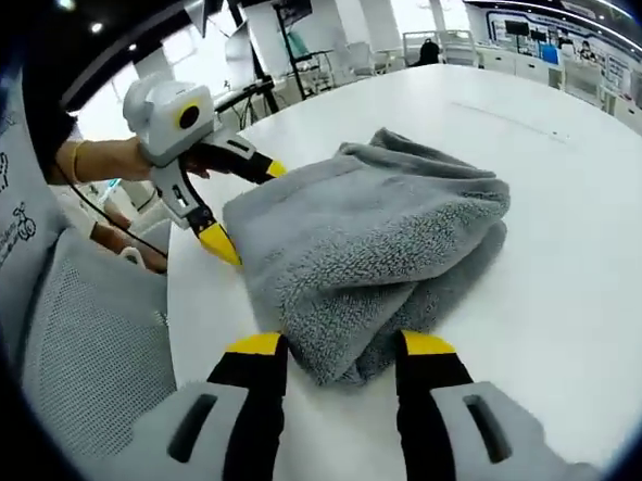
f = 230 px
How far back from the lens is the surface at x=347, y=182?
182 millimetres

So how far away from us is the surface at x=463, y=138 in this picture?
250 millimetres

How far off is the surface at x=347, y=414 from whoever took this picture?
106 millimetres

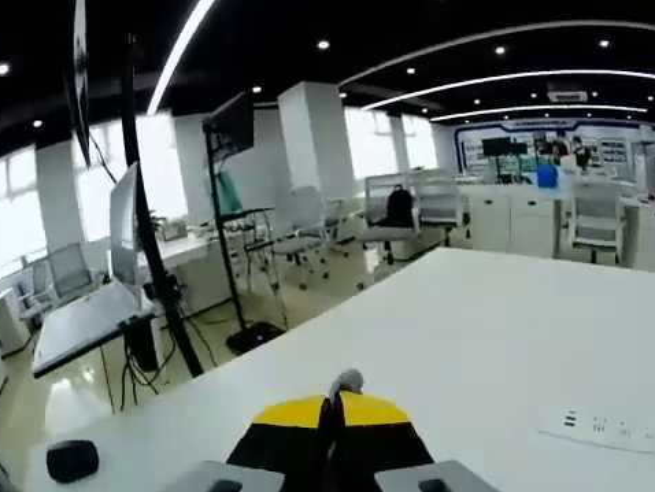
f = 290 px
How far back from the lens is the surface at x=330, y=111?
4298 millimetres

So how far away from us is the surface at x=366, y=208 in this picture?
2944 millimetres

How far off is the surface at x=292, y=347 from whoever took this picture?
475 millimetres

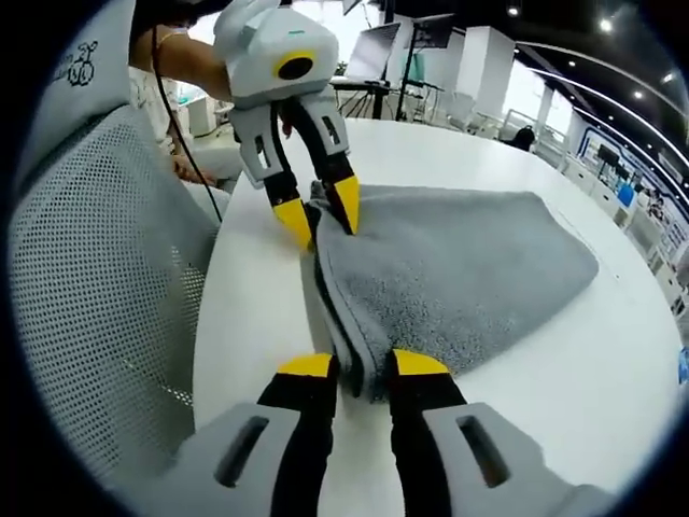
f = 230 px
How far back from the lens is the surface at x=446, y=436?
43 millimetres

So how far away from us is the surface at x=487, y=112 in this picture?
3202 millimetres

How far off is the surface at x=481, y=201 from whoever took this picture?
233 millimetres

